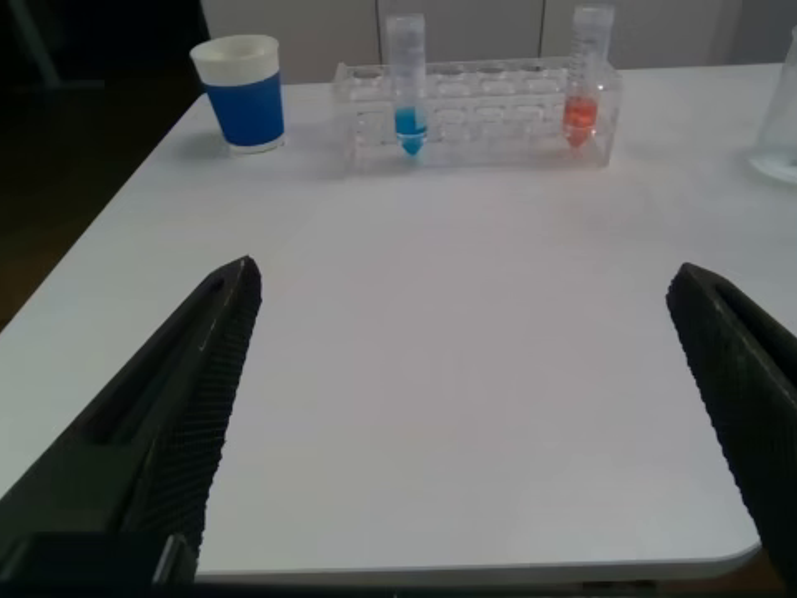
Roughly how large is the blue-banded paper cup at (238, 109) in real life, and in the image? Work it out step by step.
Real size ≈ 10.5 cm
Opposite edges: (234, 37), (241, 151)
Size in the image = √((241 − 234)² + (151 − 37)²) = 114 px
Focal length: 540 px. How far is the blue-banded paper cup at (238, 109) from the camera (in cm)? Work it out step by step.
Distance = focal length × real size / size in the image = 540 × 10.5 / 114 = 49.7 cm
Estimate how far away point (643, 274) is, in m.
0.353
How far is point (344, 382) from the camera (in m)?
0.293
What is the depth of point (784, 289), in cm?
33.5
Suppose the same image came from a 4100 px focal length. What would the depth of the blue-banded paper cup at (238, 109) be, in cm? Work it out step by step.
Distance = focal length × real size / size in the image = 4100 × 10.5 / 114 = 377.6 cm
